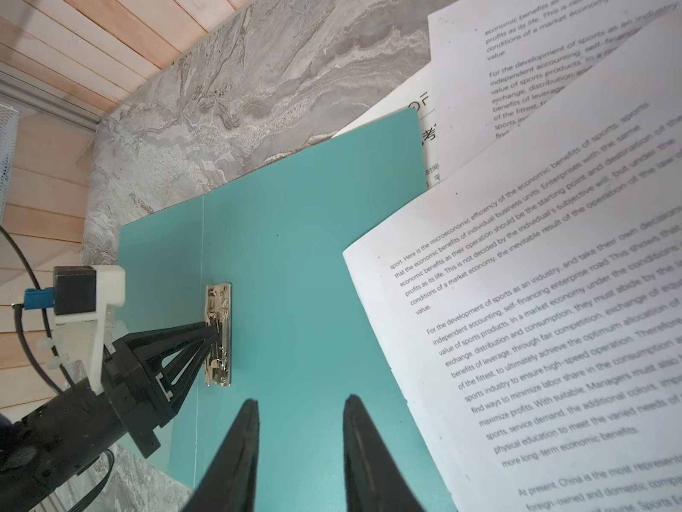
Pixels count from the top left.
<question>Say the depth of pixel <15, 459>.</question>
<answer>About 6.3 in.</answer>
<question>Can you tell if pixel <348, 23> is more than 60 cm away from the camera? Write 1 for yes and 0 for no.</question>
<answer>0</answer>
